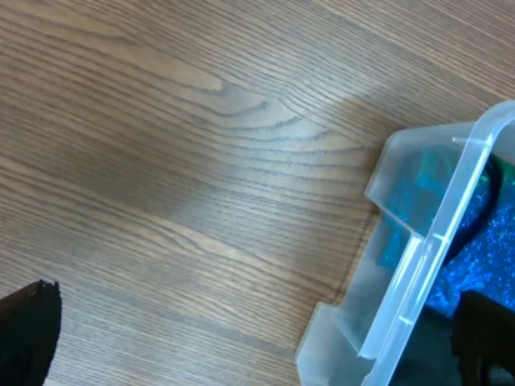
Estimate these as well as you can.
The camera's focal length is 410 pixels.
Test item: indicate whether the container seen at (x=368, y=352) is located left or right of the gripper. right
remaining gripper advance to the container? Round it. 9 cm
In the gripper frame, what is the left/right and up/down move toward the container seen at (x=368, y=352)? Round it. 7 cm to the right, 13 cm down
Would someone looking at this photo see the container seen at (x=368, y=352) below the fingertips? yes
